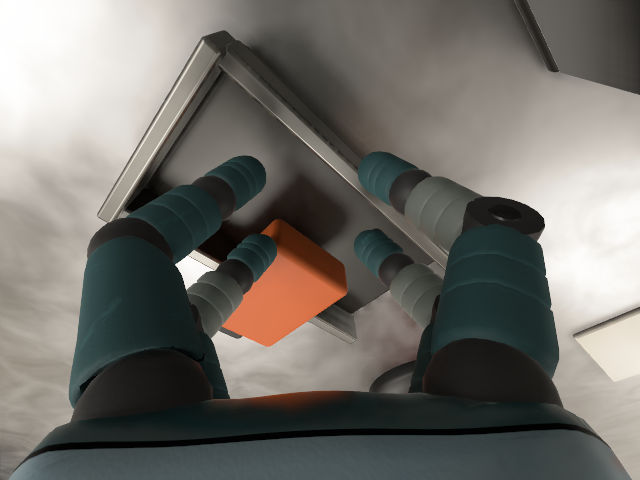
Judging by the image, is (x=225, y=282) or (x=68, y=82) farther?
(x=68, y=82)

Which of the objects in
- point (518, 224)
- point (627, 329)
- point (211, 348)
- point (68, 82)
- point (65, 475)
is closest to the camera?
point (65, 475)

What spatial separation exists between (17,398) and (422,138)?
0.51 meters

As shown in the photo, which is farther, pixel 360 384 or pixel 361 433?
pixel 360 384

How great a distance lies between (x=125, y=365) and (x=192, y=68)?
0.10 meters

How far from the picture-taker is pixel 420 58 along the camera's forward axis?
144mm

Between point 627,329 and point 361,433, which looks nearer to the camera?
point 361,433

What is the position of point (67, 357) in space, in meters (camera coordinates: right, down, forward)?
(-0.252, 0.117, 0.295)

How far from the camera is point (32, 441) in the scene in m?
0.43

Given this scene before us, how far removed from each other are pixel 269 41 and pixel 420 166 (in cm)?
10.5

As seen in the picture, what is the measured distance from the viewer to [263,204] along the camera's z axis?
178mm

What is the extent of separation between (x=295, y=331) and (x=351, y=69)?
221 millimetres

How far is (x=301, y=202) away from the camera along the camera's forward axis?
17.8 centimetres

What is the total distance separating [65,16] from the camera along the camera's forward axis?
0.425 feet

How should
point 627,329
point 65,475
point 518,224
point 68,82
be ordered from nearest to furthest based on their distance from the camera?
point 65,475 → point 518,224 → point 68,82 → point 627,329

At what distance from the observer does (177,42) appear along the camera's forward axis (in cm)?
13.7

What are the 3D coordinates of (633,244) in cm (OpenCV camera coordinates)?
(23.8, 0.3, 22.5)

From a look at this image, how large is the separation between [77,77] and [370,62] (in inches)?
5.63

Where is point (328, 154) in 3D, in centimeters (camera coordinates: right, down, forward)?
(0.4, -3.9, 13.5)

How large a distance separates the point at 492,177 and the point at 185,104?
0.576ft

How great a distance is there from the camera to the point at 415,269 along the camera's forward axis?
11.2 centimetres

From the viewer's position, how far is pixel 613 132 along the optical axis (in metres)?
0.17

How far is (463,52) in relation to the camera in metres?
0.14
